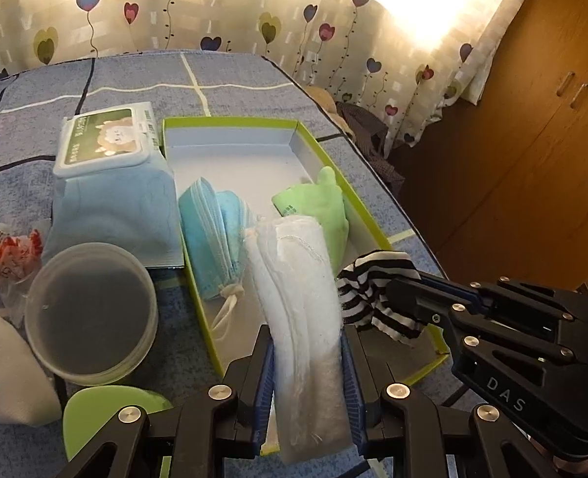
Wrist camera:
Q1. Determine the additional camera distance of pixel (177, 305) over pixel (477, 283). Measure in mm. Format: JSON
A1. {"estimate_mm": 28}

Q2. i need the depth for pixel (388, 396)
Measure in mm. Format: JSON
A2. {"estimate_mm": 72}

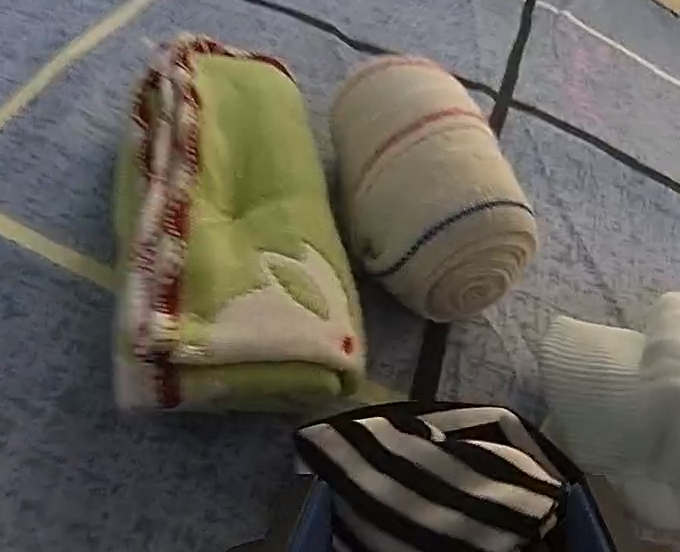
Q3. i need the depth for pixel (299, 236)
Measure in mm. Format: JSON
A3. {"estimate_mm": 143}

